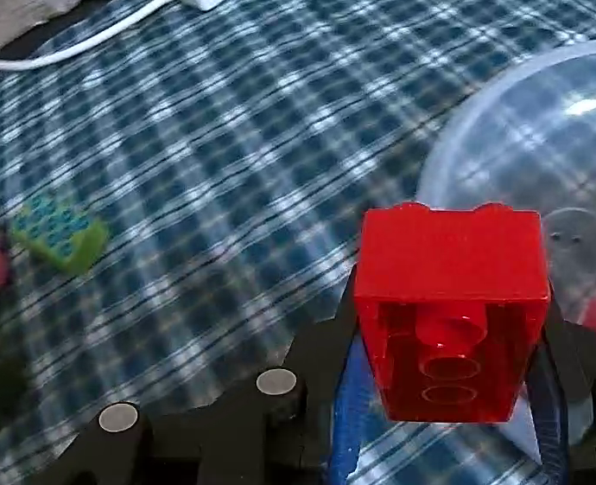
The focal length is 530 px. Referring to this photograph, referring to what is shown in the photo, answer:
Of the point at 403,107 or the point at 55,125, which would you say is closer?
the point at 403,107

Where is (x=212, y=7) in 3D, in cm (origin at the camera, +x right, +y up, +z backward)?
(-7.2, 17.3, -37.7)

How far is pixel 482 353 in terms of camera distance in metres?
0.097

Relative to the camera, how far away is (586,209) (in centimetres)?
21.2

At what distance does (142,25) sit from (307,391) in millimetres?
375

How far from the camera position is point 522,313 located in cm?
8.4

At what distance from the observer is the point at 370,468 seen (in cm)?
18.3

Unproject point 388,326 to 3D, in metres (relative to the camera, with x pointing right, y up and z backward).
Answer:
(0.016, -0.016, -0.097)

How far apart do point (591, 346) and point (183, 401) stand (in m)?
0.172

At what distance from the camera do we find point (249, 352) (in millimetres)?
220

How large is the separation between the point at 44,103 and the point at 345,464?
366 mm

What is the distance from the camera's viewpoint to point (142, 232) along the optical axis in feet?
0.881

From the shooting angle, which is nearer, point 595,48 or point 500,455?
point 500,455

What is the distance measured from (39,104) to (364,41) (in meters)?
0.248

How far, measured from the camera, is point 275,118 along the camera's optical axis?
290 mm

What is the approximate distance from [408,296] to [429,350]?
0.017 metres

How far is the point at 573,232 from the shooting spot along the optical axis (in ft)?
0.684

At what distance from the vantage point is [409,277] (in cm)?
8.8

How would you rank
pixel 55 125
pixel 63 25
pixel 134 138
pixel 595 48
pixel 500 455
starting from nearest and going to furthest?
pixel 500 455
pixel 595 48
pixel 134 138
pixel 55 125
pixel 63 25

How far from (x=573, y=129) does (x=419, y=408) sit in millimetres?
187

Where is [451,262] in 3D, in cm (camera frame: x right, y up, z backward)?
(2.6, -0.4, -8.8)

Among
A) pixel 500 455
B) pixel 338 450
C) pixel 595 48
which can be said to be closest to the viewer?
pixel 338 450
